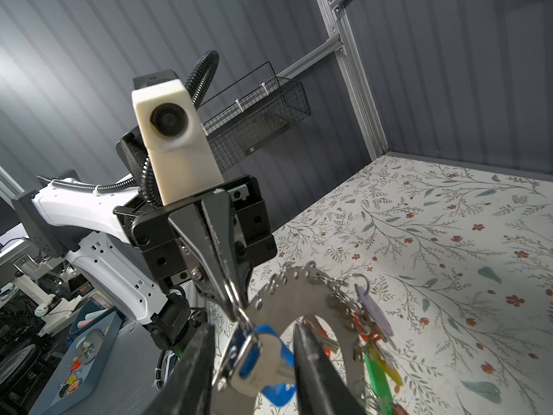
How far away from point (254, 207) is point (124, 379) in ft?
2.187

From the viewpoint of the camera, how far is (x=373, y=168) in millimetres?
784

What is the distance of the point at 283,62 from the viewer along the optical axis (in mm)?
705

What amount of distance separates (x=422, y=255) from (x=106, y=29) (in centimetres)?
87.2

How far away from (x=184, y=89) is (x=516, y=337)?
447mm

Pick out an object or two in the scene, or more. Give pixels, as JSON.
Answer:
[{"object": "keyring", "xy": [294, 298]}, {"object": "blue tag", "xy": [275, 391]}, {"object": "keys", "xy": [258, 356]}, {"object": "small silver split ring", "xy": [246, 321]}]

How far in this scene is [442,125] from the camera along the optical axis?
0.630 m

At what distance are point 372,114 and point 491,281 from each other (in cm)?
58.9

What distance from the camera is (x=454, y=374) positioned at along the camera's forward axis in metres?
0.316

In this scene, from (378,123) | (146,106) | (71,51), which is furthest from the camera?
(378,123)

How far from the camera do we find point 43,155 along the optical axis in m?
0.574

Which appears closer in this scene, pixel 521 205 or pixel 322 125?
pixel 521 205

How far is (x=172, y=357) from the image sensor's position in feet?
1.797

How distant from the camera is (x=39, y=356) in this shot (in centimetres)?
143.8

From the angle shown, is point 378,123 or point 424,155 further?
point 378,123

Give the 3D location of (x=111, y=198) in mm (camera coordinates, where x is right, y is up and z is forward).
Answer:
(-248, 13, 326)

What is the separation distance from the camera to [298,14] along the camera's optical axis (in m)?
0.680

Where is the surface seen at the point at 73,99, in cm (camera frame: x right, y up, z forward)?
(-54.1, 27.0, 56.2)
